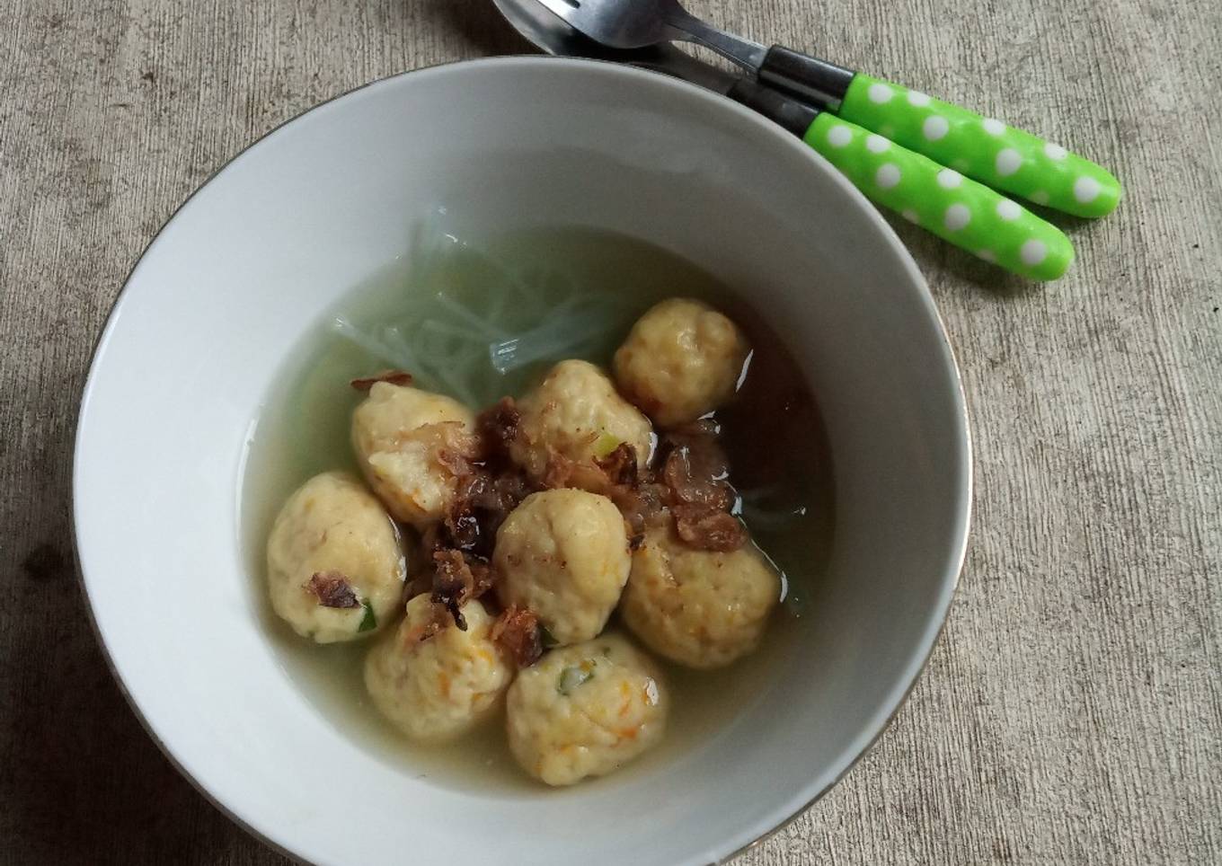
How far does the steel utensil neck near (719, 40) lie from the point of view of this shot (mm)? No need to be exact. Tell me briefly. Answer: The steel utensil neck near (719, 40) sits about 319 millimetres away.
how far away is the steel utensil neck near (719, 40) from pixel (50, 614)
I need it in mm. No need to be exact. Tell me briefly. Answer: Just about 203 millimetres.
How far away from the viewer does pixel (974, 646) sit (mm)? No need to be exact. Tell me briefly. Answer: 296 millimetres or so.
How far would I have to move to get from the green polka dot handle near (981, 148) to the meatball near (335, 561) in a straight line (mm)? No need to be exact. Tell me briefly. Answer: ~176 millimetres
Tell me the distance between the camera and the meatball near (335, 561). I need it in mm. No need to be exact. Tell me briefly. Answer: 284 millimetres.
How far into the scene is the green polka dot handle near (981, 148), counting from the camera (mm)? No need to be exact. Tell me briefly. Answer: Its depth is about 313 millimetres.
